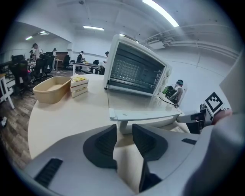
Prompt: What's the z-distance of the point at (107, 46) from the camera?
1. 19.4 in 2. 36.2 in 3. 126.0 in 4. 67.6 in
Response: 3

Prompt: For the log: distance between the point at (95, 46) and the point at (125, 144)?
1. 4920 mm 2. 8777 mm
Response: 1

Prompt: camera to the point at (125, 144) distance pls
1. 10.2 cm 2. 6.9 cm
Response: 1

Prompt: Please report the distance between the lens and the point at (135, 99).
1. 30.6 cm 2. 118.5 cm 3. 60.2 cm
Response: 1

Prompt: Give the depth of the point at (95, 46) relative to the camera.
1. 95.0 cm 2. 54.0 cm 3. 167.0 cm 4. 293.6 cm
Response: 4

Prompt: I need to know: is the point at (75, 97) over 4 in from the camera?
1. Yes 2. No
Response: 1

